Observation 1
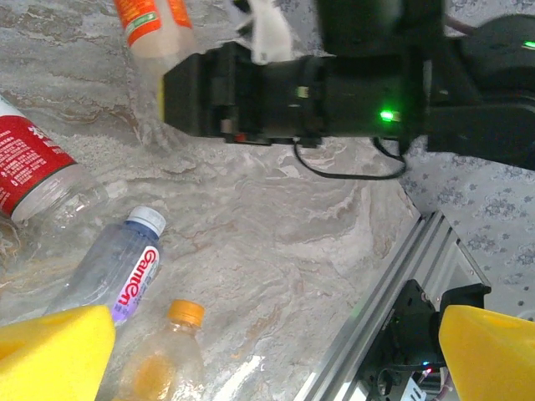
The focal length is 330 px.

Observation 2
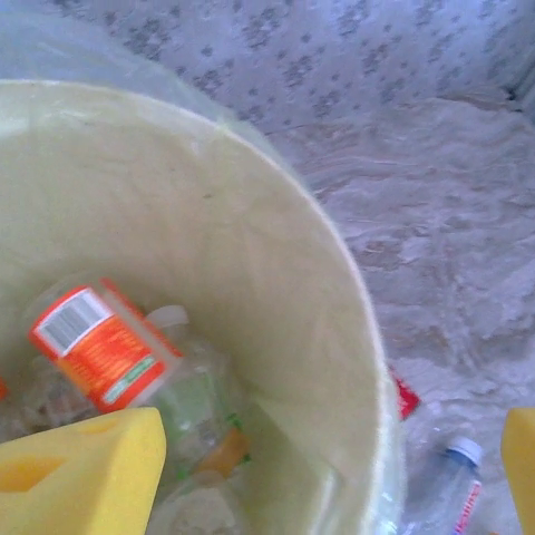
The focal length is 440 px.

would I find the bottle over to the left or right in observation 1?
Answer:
left
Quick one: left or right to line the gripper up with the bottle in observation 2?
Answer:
right
